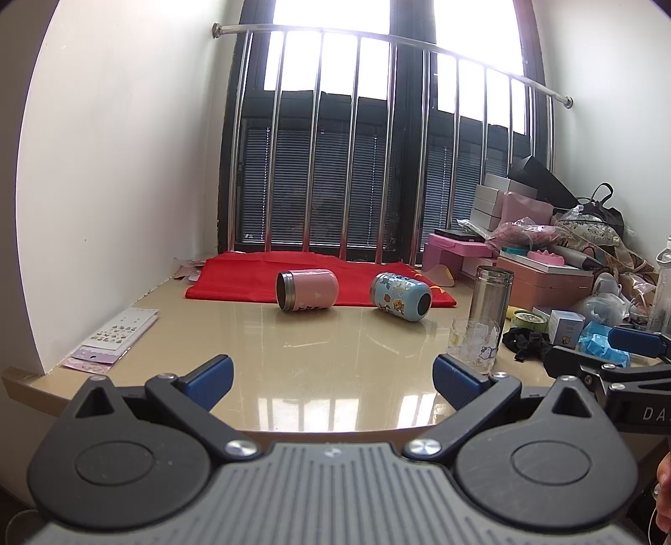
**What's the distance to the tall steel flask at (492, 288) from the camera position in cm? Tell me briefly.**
43.2 centimetres or so.

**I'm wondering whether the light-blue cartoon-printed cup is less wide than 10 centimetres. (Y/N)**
Y

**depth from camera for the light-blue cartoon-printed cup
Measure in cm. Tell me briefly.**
It's roughly 59.5 centimetres from the lens.

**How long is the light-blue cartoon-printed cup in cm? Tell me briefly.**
Maybe 12.9 centimetres.

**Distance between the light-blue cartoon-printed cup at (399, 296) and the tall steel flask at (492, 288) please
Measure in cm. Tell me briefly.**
The distance is about 20.0 centimetres.

